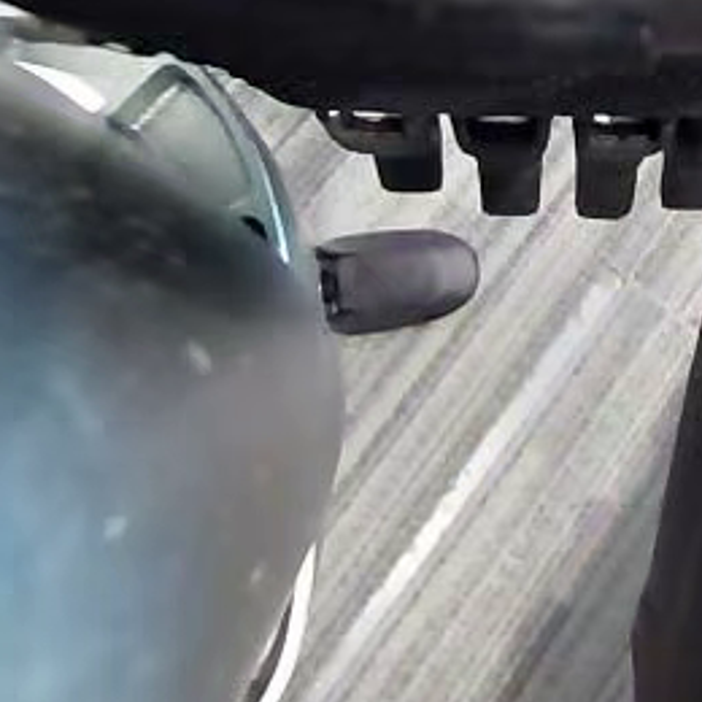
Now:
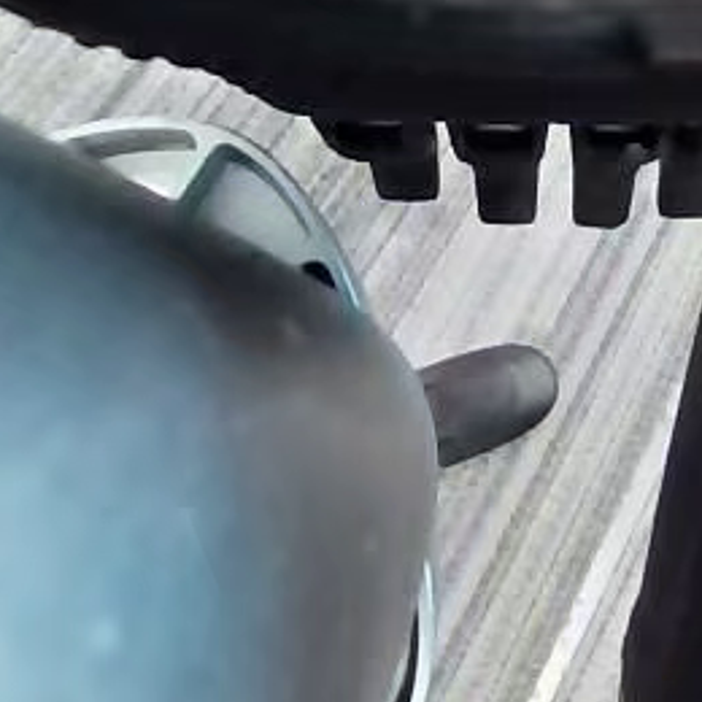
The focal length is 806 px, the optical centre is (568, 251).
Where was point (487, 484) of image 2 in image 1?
[393, 350]
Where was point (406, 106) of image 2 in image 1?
on the gripper
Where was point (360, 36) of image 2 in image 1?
on the gripper
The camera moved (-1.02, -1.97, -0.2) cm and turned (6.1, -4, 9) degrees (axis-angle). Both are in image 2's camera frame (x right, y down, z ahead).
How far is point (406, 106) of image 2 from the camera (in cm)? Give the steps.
In image 1: it moves with the camera, so can't triangulate
Depth by eye ≈ 8.1 cm
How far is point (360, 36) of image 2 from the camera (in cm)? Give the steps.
In image 1: it moves with the camera, so can't triangulate
Depth by eye ≈ 6.0 cm
